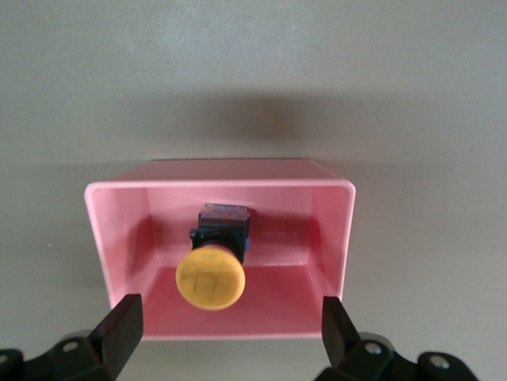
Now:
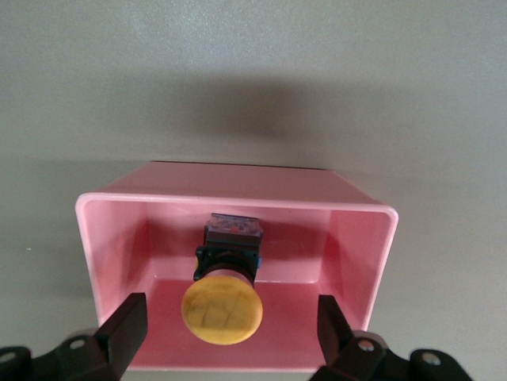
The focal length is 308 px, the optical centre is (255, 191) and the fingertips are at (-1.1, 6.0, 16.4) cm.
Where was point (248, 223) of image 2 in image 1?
[237, 210]
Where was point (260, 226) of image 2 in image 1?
[247, 212]
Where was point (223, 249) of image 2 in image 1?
[213, 231]
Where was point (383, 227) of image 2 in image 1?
[344, 200]
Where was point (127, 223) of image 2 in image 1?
[130, 213]
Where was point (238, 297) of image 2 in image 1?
[221, 265]
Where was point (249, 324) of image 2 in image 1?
[234, 289]
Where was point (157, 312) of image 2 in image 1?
[161, 293]
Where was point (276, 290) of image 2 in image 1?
[268, 272]
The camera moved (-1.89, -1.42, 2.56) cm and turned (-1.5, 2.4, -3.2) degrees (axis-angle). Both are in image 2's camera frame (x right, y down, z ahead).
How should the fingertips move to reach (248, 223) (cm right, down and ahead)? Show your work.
In image 1: (237, 210)
Lens distortion: small
With the camera's turn undone = (237, 210) rotated by (1.5, -2.4, 3.2) degrees = (223, 201)
Shift in x = 223 - 248 = -25 px
Pixels from centre = 223 - 255 = -32 px
Depth = (focal length * move right - pixels from centre * move ahead) / shift = (308 * (-1.89) - (-32) * 2.56) / (-25) = (-582.12 - (-81.92)) / (-25) = -500.2 / (-25) = 20.0 cm
Right of the camera = (x - centre x) * depth / focal length = (248 - 255) * 20.0 / 308 = -0.5 cm
Down from the camera = (y - centre y) * depth / focal length = (223 - 191) * 20.0 / 308 = 2.1 cm
From the fingertips = (right, down, depth) - fingertips = (-0.5, 2.1, 20.0) - (-1.1, 6.0, 16.4) = (0.6, -3.9, 3.6) cm
Between the fingers? no
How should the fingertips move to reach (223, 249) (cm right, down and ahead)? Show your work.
In image 1: (213, 231)
Lens distortion: small
With the camera's turn undone = (213, 231) rotated by (1.5, -2.4, 3.2) degrees = (198, 220)
Shift in y = 220 - 249 = -29 px
Pixels from centre = 220 - 191 = 29 px
Depth = (focal length * move down - pixels from centre * move ahead) / shift = (308 * (-1.42) - 29 * 2.56) / (-29) = (-437.36 - 74.24) / (-29) = -511.6 / (-29) = 17.6 cm
Right of the camera = (x - centre x) * depth / focal length = (223 - 255) * 17.6 / 308 = -1.8 cm
Down from the camera = (y - centre y) * depth / focal length = (249 - 191) * 17.6 / 308 = 3.3 cm
From the fingertips = (right, down, depth) - fingertips = (-1.8, 3.3, 17.6) - (-1.1, 6.0, 16.4) = (-0.7, -2.7, 1.2) cm
Between the fingers? no
